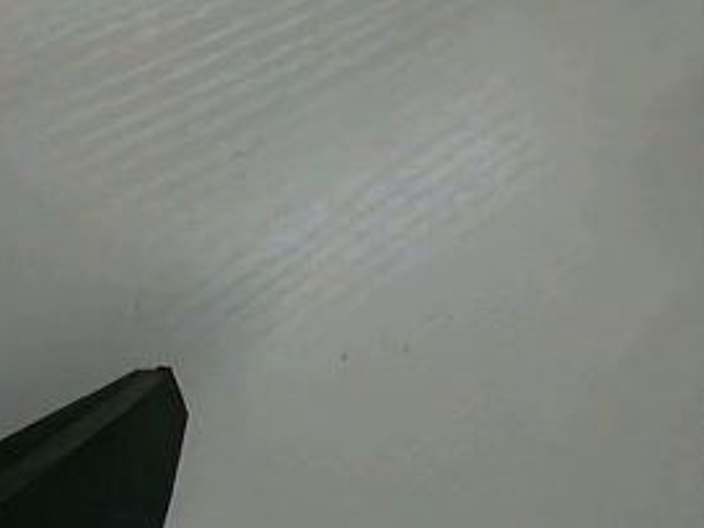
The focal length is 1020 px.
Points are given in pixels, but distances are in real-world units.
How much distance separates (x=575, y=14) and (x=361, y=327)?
0.100 meters

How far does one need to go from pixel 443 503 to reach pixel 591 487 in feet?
0.186

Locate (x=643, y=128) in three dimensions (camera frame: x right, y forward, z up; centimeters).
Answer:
(8.4, 28.5, 3.9)

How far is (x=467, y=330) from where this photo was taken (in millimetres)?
272

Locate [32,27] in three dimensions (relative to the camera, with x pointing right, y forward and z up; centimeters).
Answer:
(-6.0, 20.2, 4.5)

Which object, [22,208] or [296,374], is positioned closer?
[22,208]

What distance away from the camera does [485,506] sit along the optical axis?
292mm

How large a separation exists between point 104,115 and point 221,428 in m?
0.078

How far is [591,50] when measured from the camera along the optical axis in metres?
0.269

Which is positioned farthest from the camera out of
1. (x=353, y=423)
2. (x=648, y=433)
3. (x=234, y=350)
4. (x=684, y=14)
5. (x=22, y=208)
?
(x=648, y=433)

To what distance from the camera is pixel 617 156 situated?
0.929ft

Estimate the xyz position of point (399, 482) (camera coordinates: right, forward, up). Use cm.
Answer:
(1.3, 27.5, -5.9)

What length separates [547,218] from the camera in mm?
276

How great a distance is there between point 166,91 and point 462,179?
80mm

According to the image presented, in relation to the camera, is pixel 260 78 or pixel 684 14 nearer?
pixel 260 78

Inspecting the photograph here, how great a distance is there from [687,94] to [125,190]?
0.543 ft

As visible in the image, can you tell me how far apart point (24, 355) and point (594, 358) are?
0.529 ft

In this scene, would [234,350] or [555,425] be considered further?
[555,425]

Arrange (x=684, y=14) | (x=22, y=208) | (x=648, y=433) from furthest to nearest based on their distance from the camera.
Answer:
(x=648, y=433)
(x=684, y=14)
(x=22, y=208)

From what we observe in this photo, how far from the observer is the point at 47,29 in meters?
0.204

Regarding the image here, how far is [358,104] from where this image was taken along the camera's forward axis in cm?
24.0

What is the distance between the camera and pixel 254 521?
255 mm

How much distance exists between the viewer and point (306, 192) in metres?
0.239
